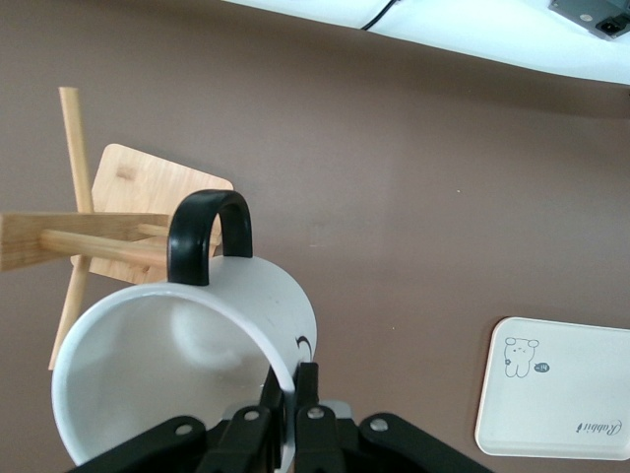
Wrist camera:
depth to the peg at (98, 245): 7.3 in.
camera-to-handle distance: 5.7 in.
point (281, 263) ↔ point (529, 217) distance: 15.1 in.
point (549, 175) / point (497, 137) distance: 4.2 in.
